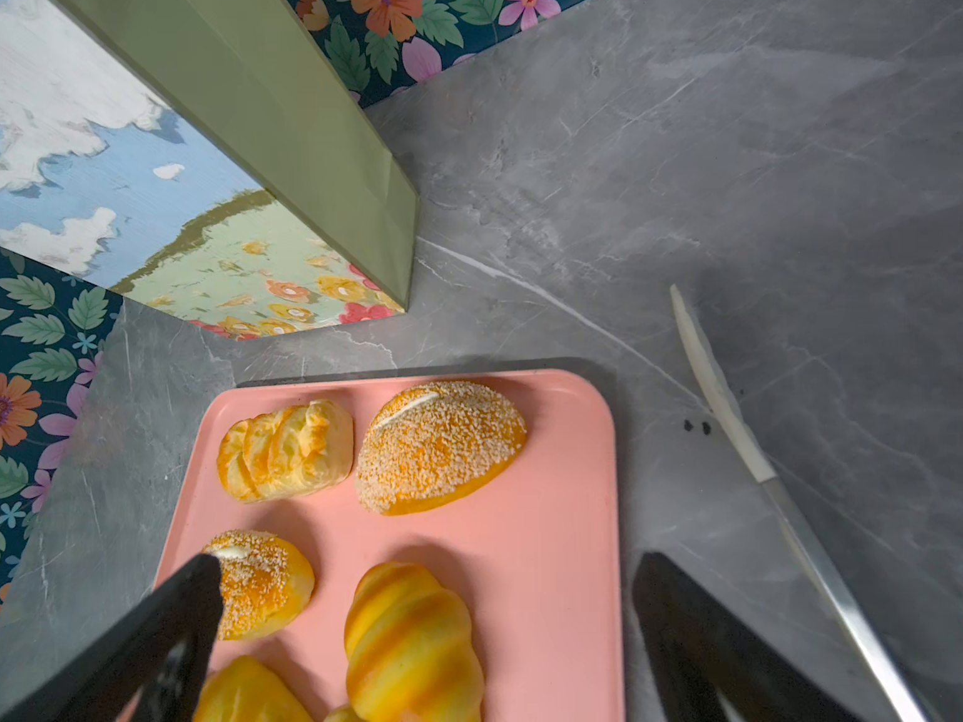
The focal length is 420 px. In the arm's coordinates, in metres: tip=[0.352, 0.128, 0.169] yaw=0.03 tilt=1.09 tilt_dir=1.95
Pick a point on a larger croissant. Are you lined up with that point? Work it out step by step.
Larger croissant: at (416, 676)
Spot straight below the gripper: (595, 583)
Gap right in the image: about -0.078 m
Gap up in the image: about -0.035 m
Image right, in the arm's axes = (cos(yaw), sin(yaw)) = (cos(0.03), sin(0.03)) = (1.000, 0.030)
Image up, in the arm's axes = (-sin(yaw), cos(yaw)) = (-0.030, 1.000)
Move = gap right * image right + gap up * image up = -0.078 * (1.000, 0.030) + (-0.035) * (-0.030, 1.000) = (-0.077, -0.037) m
Target = tip + move = (0.352, 0.128) + (-0.077, -0.037) = (0.275, 0.091) m
Distance to move = sqrt((-0.077)^2 + (-0.037)^2) = 0.085 m
Lined up (within 0.02 m)? 0.085 >= 0.02, so no
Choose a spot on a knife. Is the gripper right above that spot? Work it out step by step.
Knife: at (804, 540)
Spot straight below the gripper: (595, 583)
Gap right in the image: about 0.085 m
Gap up in the image: about 0.012 m
Image right, in the arm's axes = (cos(yaw), sin(yaw)) = (cos(0.03), sin(0.03)) = (1.000, 0.030)
Image up, in the arm's axes = (-sin(yaw), cos(yaw)) = (-0.030, 1.000)
Move = gap right * image right + gap up * image up = 0.085 * (1.000, 0.030) + 0.012 * (-0.030, 1.000) = (0.085, 0.015) m
Target = tip + move = (0.352, 0.128) + (0.085, 0.015) = (0.437, 0.143) m
Distance to move = sqrt(0.085^2 + 0.015^2) = 0.086 m
Lined up (within 0.02 m)? 0.086 >= 0.02, so no
